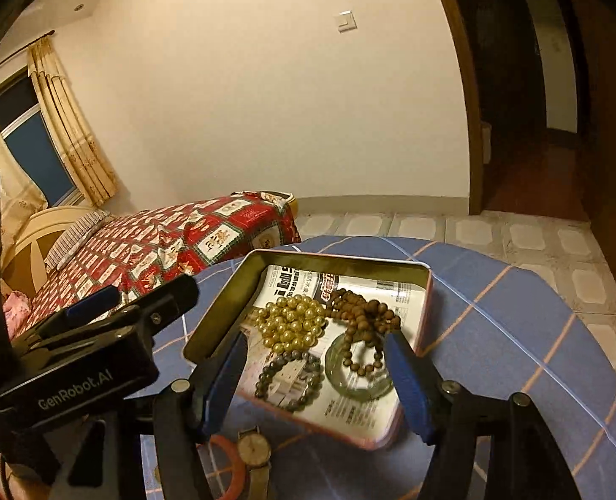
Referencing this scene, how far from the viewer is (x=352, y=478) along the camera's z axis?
0.128 metres

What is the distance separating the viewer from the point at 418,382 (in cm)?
7.5

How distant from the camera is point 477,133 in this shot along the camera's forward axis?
0.893 m

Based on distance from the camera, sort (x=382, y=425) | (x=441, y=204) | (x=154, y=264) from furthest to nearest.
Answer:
(x=441, y=204) → (x=154, y=264) → (x=382, y=425)

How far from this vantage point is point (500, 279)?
0.654 feet

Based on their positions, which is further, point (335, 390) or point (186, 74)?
point (186, 74)

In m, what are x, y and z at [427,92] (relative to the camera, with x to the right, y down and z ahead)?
(0.507, -0.692, 0.882)

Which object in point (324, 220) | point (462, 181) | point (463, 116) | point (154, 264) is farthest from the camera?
point (324, 220)

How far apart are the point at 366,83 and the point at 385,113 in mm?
167

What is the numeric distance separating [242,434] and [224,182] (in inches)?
71.06

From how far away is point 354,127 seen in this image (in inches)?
45.41

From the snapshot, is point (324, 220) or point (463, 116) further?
point (324, 220)

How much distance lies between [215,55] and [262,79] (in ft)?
1.160

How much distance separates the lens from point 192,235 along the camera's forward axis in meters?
0.512

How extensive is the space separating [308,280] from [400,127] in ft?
3.504

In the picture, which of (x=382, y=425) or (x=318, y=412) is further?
(x=318, y=412)

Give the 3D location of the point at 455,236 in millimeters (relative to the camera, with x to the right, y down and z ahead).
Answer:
(694, -73, 1083)

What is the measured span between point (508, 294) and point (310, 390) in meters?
0.199

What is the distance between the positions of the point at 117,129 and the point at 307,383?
8.054 feet

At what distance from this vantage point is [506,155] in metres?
1.545

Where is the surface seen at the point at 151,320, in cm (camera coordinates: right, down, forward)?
(-6.4, 2.8, 8.9)

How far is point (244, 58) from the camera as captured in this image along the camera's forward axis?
107.4 cm

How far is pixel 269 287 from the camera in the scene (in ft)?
0.987
